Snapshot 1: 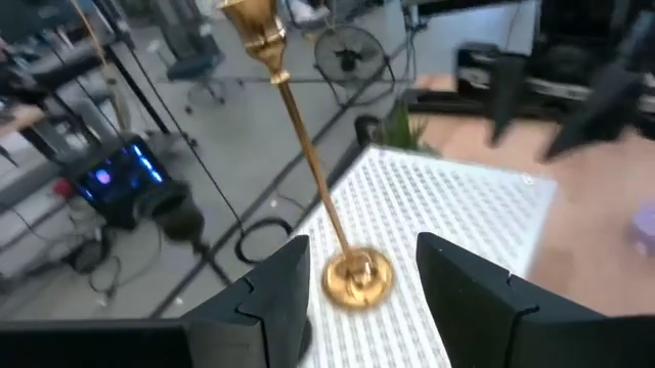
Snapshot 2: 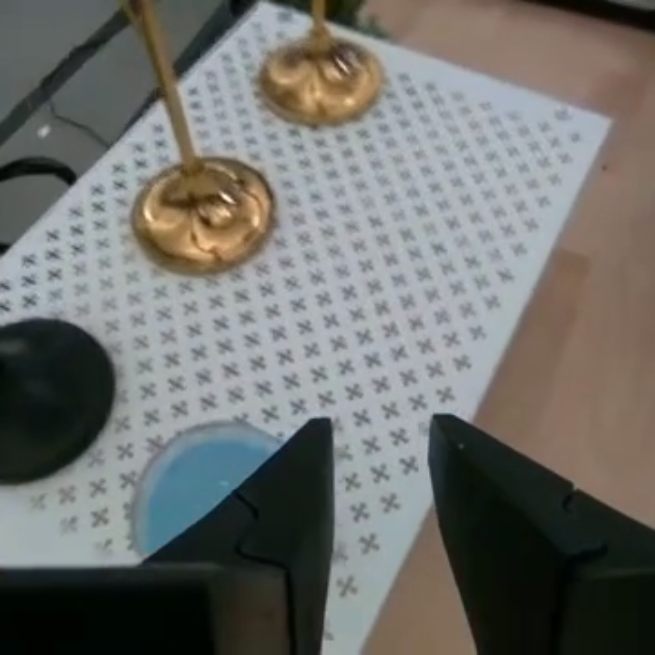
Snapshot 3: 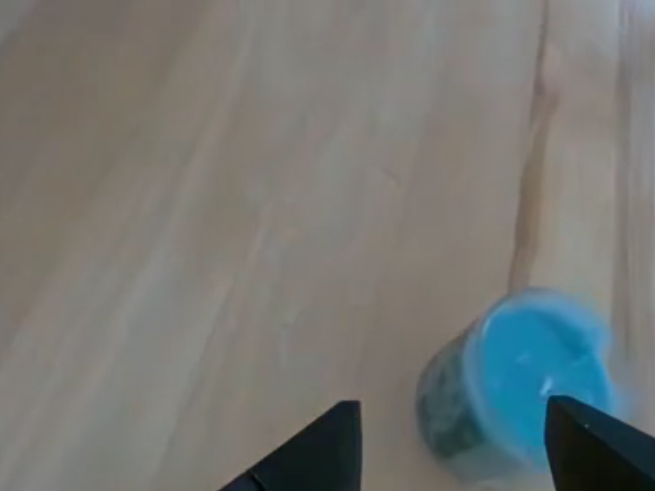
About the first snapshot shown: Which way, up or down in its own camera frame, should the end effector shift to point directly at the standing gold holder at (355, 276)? down
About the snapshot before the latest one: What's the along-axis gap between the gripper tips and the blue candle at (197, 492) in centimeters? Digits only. 4.9
